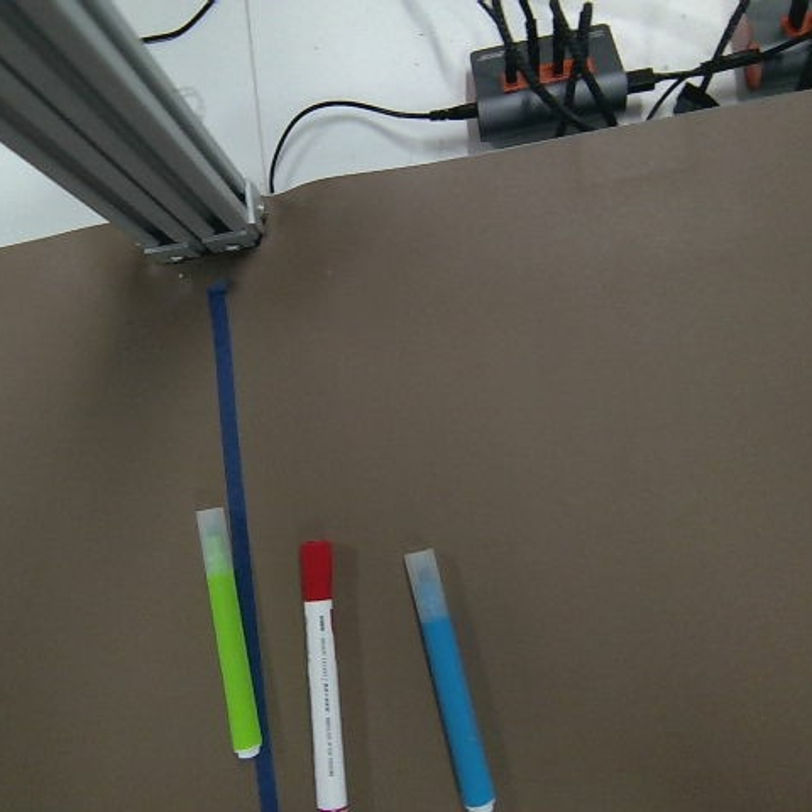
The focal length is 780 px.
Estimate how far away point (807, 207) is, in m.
0.40
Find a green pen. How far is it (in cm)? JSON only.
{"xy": [246, 731], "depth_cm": 41.0}
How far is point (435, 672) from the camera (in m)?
0.40
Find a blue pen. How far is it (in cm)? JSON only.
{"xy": [452, 692], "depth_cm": 39.5}
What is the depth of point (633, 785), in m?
0.39
